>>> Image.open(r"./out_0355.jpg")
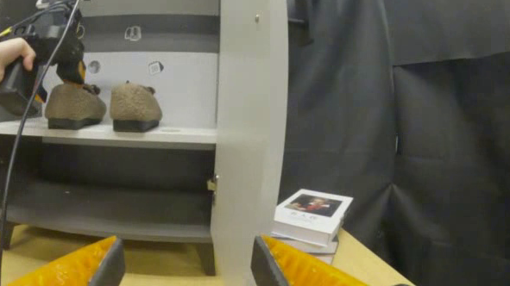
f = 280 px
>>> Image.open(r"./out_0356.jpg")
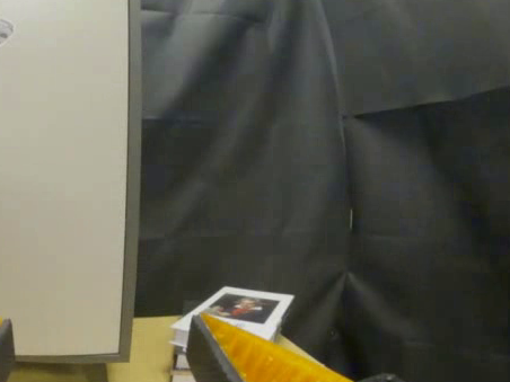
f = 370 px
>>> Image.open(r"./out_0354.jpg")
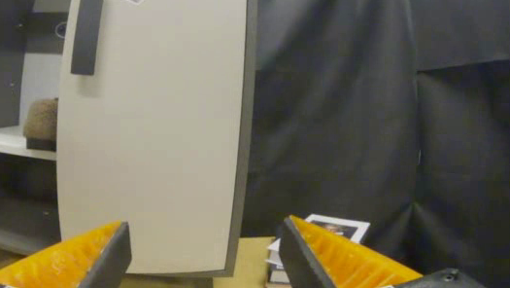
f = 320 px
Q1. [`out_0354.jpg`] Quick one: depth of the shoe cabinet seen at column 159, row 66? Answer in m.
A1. 0.393 m.

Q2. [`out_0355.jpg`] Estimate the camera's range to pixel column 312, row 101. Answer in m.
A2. 1.048 m.

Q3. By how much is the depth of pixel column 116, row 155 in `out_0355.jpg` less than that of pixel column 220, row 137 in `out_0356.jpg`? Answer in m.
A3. 0.391 m.

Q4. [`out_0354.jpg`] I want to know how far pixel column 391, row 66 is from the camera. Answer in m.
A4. 1.045 m.

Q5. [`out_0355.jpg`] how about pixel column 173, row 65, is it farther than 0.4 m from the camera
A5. Yes.

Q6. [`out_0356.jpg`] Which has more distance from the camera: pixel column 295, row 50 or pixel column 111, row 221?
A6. Pixel column 295, row 50.

